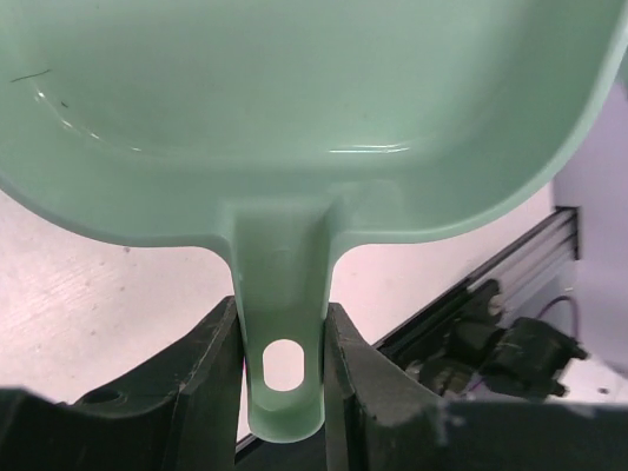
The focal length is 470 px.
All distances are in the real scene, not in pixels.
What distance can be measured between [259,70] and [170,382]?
78 millimetres

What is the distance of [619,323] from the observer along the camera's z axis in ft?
2.490

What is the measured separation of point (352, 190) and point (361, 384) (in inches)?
2.20

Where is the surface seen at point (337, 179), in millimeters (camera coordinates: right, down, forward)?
(6, -15, 124)

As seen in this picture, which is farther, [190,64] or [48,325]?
[48,325]

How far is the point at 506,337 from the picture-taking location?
0.520 metres

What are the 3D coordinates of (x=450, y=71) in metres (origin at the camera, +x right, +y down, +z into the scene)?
(0.035, -0.042, 0.120)

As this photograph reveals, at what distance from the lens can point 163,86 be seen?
119mm

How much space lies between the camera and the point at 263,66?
11.8cm

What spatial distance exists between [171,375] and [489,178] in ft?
0.282

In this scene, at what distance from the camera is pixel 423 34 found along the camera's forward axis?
115mm

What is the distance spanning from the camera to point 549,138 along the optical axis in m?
0.107

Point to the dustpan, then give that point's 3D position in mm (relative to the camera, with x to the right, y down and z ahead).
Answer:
[279, 111], at (-9, -33, 124)

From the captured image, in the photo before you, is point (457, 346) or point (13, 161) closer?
point (13, 161)

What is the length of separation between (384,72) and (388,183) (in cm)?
2.8

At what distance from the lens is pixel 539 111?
110mm

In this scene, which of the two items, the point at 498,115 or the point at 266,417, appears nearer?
the point at 498,115

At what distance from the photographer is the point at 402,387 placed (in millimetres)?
80
